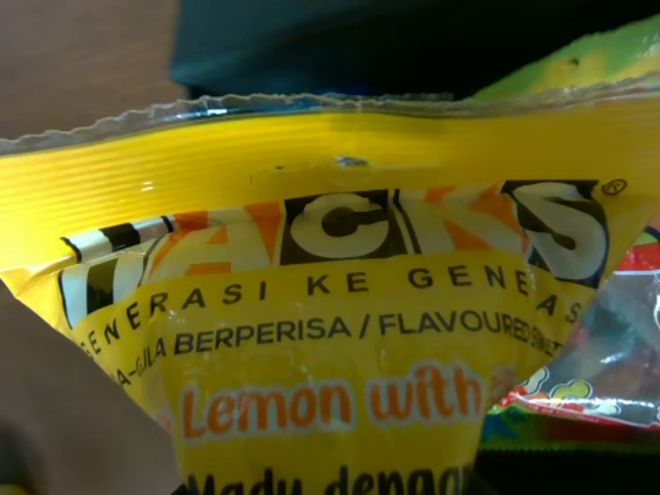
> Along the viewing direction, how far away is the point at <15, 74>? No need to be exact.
approximately 11 inches
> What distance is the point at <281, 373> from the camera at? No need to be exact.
approximately 3 inches
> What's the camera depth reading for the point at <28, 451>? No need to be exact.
approximately 12 inches
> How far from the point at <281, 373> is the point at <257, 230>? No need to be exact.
approximately 1 inch
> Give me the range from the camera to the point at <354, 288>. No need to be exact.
approximately 3 inches
